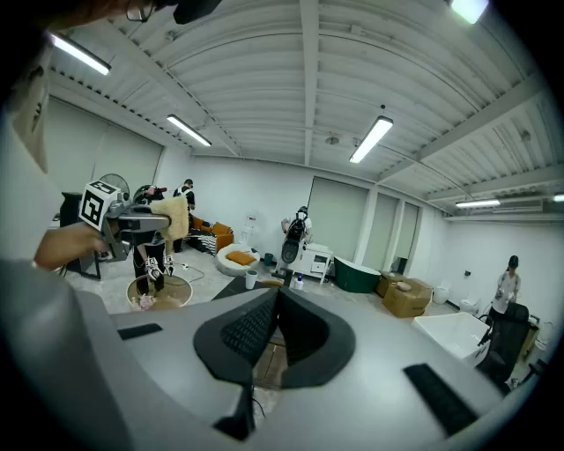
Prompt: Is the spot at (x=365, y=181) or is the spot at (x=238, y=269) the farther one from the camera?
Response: spot at (x=365, y=181)

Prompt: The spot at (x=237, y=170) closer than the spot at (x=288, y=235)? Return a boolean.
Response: False

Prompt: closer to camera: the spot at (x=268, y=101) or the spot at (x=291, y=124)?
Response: spot at (x=268, y=101)

